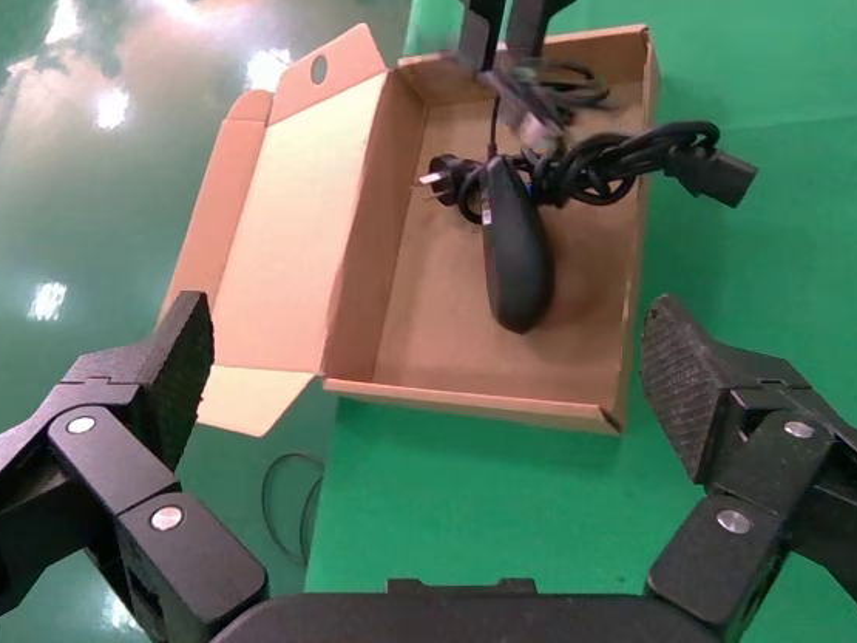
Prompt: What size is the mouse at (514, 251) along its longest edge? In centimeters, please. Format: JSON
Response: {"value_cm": 9.4}

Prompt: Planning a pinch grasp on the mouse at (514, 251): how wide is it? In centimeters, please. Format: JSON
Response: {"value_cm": 3.6}

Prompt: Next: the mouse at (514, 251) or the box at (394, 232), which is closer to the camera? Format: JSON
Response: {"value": "mouse"}

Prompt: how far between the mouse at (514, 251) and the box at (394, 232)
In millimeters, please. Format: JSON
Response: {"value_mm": 126}

